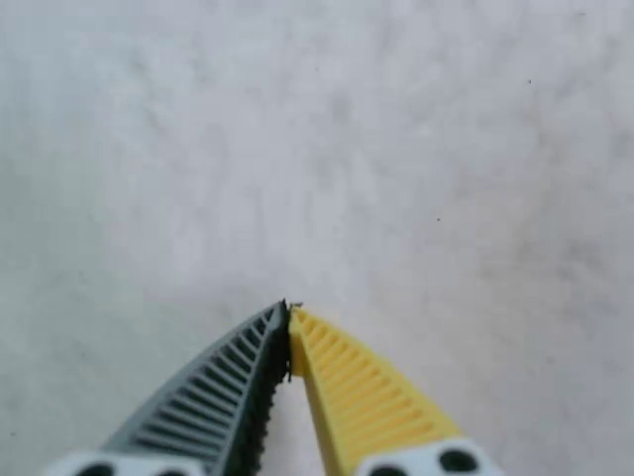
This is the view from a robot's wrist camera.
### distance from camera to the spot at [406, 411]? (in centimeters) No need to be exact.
9 cm

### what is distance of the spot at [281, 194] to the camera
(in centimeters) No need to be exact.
17 cm

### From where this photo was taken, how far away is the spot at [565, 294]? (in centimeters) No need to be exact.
15 cm

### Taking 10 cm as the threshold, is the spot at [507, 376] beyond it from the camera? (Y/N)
Y

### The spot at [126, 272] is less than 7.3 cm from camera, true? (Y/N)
N

